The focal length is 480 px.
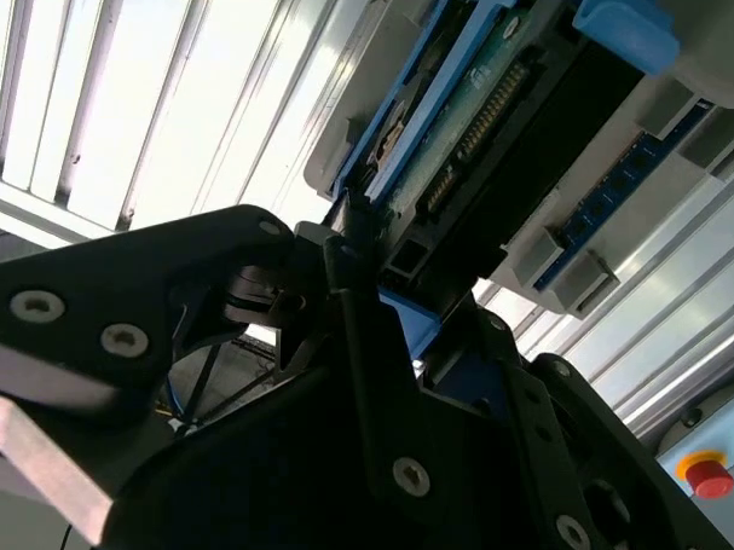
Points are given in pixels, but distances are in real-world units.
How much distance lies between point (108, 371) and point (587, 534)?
0.071 m

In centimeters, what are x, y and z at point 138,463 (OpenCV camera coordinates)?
(-3.0, 2.5, 6.3)

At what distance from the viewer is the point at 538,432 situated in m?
0.087

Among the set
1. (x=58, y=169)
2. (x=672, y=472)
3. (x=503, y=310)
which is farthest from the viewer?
(x=672, y=472)

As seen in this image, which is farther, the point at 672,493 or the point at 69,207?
the point at 69,207

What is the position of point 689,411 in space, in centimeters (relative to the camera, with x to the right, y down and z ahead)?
(26.0, 11.0, 38.6)

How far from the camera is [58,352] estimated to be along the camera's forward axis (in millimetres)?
61

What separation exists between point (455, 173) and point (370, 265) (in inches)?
1.17

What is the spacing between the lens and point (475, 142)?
108mm

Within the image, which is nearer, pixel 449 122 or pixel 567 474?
pixel 567 474

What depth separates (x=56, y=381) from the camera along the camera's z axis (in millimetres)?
61

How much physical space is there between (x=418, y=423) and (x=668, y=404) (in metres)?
0.411

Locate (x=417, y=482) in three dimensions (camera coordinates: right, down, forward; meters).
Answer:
(0.007, 0.028, 0.066)

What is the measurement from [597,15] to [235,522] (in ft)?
0.329

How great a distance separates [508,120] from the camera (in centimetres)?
10.3

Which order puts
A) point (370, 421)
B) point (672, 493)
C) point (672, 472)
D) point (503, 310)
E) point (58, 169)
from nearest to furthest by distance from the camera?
point (370, 421), point (672, 493), point (58, 169), point (503, 310), point (672, 472)

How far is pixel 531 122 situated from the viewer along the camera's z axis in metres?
0.101

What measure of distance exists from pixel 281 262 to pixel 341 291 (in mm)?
17

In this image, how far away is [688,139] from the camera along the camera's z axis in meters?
0.267

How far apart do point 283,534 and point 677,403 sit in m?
0.435

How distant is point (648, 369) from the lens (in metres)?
0.375

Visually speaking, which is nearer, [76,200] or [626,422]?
[76,200]

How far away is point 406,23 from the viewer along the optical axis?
0.789ft
